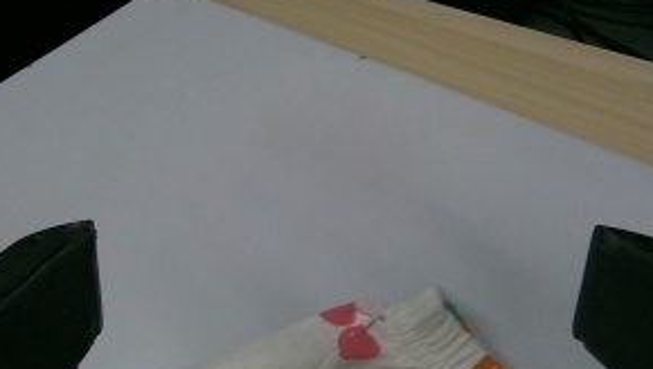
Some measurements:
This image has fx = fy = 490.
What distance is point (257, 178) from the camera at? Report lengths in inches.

9.1 inches.

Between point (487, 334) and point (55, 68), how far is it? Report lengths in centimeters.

31.6 centimeters.

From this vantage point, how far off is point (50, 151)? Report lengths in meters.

0.266 meters.

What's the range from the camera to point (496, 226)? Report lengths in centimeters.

19.8 centimeters.

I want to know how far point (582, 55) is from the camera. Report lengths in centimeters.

29.4 centimeters.

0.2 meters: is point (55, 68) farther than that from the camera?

Yes.

